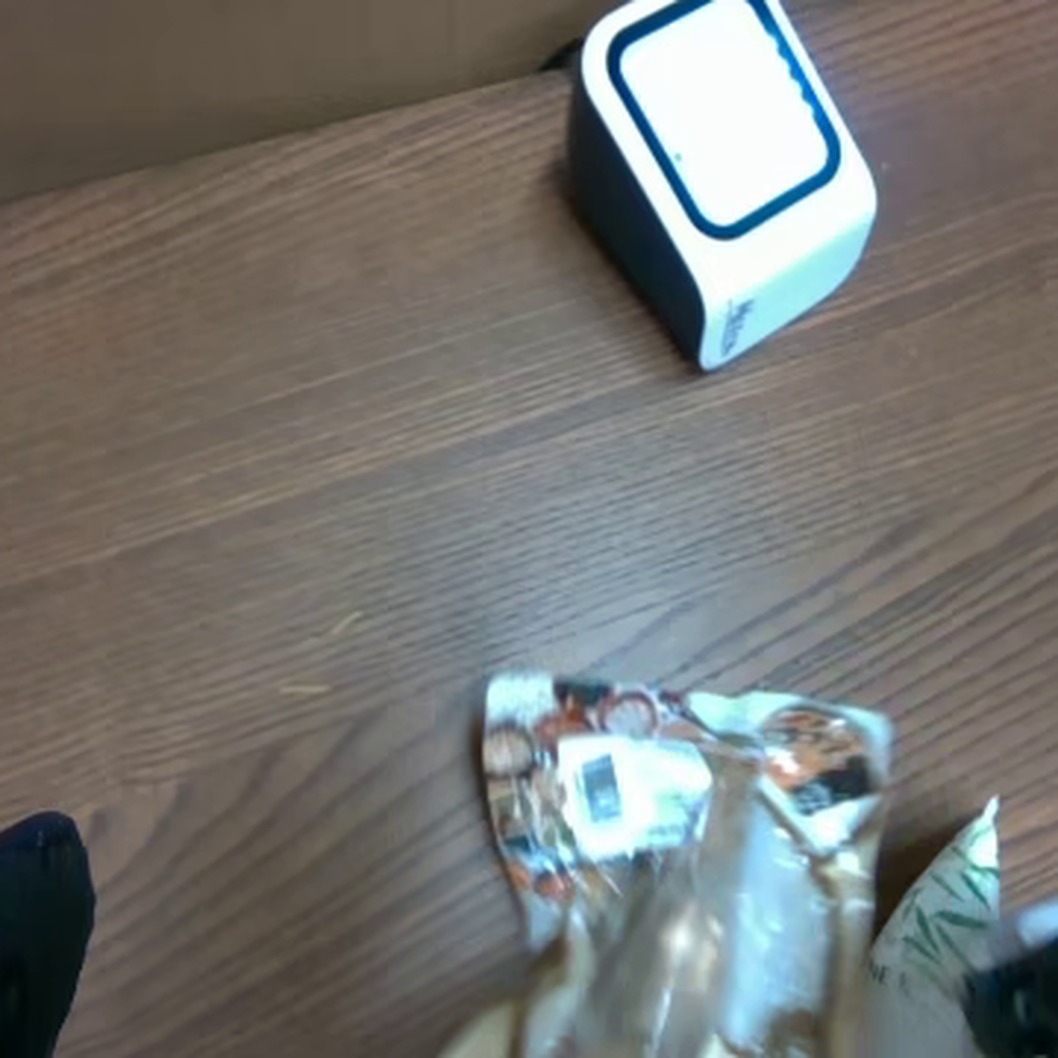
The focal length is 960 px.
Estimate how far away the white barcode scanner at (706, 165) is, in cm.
36.9
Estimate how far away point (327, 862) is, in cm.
34.0
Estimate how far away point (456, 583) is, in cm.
37.3
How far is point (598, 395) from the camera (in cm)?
40.0
